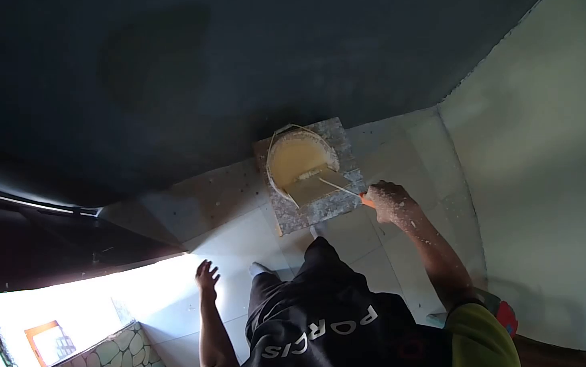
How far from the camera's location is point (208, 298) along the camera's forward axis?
1.951 ft

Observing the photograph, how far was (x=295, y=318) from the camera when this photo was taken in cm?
41.1

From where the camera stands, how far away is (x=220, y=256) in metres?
1.462

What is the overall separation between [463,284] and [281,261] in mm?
1228

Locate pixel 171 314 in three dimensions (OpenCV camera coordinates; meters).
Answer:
(-0.786, 0.883, 1.324)

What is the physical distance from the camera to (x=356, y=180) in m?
1.153

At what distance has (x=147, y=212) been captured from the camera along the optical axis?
1434 millimetres

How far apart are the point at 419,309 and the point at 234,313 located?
1.307m

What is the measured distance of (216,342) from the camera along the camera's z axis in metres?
0.454

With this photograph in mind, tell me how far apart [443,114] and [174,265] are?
87.35 inches

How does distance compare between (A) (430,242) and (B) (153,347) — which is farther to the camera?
(B) (153,347)

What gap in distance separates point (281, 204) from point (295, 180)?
0.176 meters

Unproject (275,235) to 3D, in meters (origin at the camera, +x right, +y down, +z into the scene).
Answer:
(-0.102, 0.317, 1.488)

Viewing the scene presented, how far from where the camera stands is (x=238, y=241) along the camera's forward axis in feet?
4.893

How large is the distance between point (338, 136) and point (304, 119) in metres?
0.190

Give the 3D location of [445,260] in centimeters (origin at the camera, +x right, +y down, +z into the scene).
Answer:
(28.0, 14.0, 37.1)

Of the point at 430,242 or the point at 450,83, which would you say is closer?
the point at 430,242

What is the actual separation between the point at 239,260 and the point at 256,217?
293 millimetres

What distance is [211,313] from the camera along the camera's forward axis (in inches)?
21.62

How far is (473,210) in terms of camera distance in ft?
5.362
